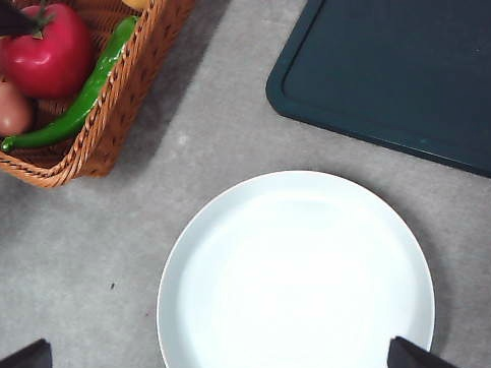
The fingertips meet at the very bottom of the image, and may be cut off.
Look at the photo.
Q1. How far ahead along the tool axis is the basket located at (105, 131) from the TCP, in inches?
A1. 11.1 in

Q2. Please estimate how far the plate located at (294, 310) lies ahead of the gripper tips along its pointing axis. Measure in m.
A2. 0.169 m

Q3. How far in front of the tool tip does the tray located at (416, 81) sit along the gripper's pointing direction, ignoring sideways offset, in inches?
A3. 9.1 in

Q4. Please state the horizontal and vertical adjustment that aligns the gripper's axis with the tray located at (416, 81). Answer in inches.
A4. right by 5.3 in and up by 2.4 in

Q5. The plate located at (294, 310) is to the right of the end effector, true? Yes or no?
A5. yes

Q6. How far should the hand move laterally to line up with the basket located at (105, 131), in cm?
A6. left by 9.4 cm

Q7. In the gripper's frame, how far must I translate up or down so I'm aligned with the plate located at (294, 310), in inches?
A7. down by 3.3 in

